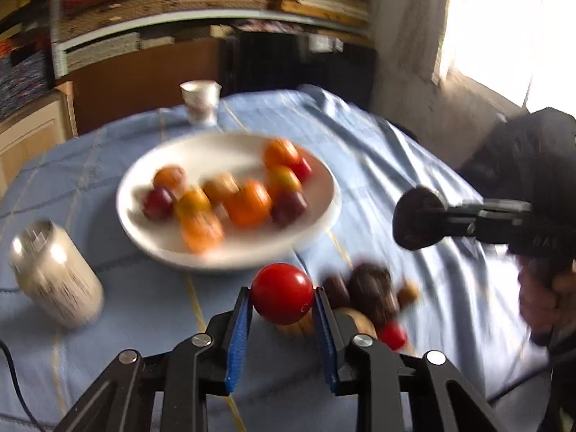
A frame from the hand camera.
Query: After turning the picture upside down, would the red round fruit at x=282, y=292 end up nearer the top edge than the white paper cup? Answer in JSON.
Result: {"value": "yes"}
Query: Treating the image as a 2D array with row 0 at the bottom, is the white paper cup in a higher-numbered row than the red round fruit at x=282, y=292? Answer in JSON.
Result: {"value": "yes"}
